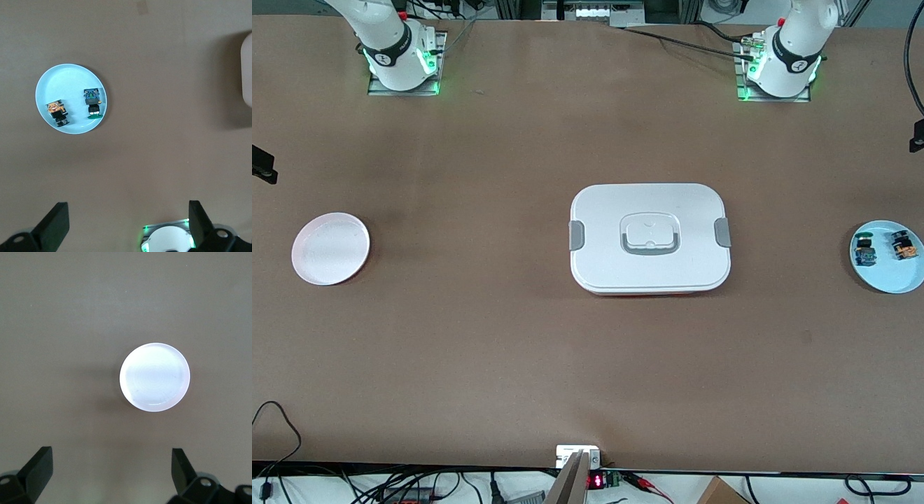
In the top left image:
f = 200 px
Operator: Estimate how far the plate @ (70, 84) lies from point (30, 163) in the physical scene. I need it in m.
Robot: 0.270 meters.
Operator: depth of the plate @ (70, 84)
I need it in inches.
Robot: 21.5 inches.
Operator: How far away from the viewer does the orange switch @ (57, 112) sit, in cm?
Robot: 54.9 centimeters.
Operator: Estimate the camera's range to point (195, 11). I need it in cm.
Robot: 47.8 centimeters.
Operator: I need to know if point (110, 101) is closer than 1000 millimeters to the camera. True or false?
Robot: True.
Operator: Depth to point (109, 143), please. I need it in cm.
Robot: 59.0 centimeters.
